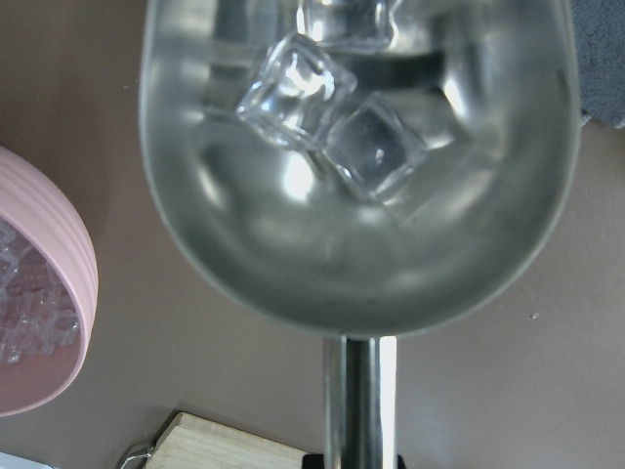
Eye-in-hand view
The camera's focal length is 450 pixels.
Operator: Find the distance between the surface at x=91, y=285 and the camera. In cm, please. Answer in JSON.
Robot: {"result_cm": 26.9}
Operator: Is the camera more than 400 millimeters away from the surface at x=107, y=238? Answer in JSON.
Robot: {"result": false}
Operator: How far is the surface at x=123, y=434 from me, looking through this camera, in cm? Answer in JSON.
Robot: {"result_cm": 46.5}
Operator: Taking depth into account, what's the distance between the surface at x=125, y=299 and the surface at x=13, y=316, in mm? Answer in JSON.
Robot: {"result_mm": 81}
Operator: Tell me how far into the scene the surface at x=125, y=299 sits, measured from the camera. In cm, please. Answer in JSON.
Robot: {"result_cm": 36.9}
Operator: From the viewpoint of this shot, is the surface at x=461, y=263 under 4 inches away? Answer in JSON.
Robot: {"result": false}
